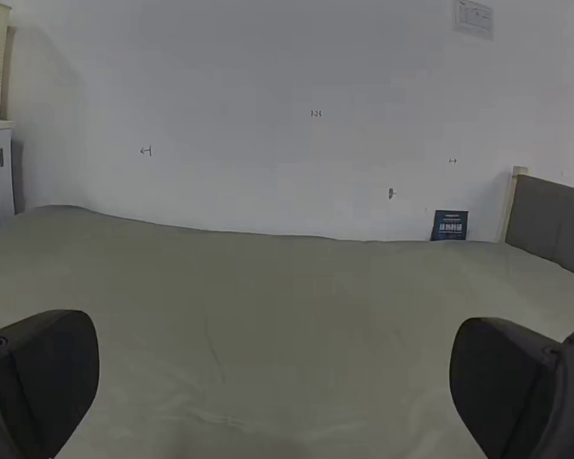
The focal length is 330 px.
Which would the camera see as farther away: point (488, 256) or point (346, 287)? Answer in a sentence. The farther one is point (488, 256).
What's the distance from my viewpoint to point (337, 121)? Answer in a sentence. It's about 118.8 cm away.
distance camera point (384, 362)
Tell me briefly. Depth: 58.6 cm.
Determine whether point (0, 202) or point (144, 444) is closer to the camera. Answer in a sentence. Point (144, 444) is closest.
Judge whether point (536, 69) lies more than 52 cm away from the camera. (Y/N) Y
